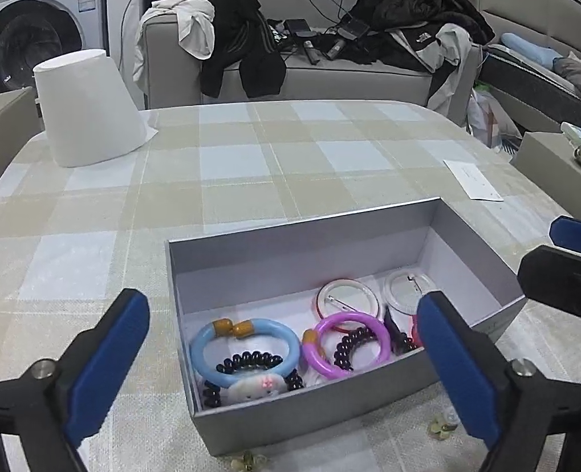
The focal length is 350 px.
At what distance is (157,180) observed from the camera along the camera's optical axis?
0.33 meters

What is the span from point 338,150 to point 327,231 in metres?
0.23

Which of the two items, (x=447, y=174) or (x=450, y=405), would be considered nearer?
(x=450, y=405)

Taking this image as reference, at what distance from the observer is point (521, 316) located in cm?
22.8

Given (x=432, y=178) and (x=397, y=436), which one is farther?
(x=432, y=178)

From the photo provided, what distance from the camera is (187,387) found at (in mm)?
118

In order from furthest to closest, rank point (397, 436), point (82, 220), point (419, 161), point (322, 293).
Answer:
point (419, 161), point (82, 220), point (322, 293), point (397, 436)

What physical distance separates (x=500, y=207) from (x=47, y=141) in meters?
0.58

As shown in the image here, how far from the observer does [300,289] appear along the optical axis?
23.4 centimetres

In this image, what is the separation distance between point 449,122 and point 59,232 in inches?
23.01

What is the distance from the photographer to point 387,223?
22.1 centimetres

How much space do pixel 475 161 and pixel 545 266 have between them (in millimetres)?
391

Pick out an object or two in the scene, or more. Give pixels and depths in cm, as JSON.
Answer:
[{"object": "box", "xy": [315, 406], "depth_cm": 13.4}]

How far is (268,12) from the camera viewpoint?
1.40 meters

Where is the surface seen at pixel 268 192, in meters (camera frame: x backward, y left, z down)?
(-0.331, 0.021, -0.041)

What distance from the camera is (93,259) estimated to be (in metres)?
0.24

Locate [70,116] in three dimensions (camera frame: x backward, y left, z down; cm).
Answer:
(-30.7, 23.7, -12.3)

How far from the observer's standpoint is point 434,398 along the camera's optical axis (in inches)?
7.07
